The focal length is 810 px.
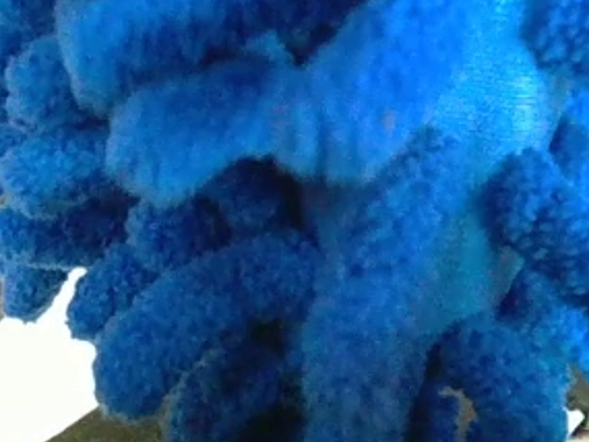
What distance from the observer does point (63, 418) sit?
0.39 meters

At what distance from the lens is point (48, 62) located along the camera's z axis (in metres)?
0.08

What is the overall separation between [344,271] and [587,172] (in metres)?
0.03

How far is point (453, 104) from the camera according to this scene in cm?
6.9

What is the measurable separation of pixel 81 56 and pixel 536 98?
0.04 metres

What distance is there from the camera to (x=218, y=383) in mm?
78

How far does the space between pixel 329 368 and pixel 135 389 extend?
0.064ft

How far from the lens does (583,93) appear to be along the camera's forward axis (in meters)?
0.08

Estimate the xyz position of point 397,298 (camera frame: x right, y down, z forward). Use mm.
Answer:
(9, 7, 70)

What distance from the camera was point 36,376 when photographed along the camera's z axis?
38.8cm

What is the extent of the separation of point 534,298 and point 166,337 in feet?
0.12

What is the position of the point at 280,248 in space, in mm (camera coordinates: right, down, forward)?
(-1, 3, 76)

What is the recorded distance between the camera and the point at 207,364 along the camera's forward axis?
78 millimetres

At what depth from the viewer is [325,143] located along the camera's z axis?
2.41 inches

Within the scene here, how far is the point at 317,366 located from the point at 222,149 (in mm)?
21

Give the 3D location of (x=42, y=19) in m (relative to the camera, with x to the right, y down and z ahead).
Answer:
(-0.025, -0.020, 0.081)

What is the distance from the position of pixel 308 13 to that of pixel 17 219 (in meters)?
0.04

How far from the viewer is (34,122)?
0.08 metres
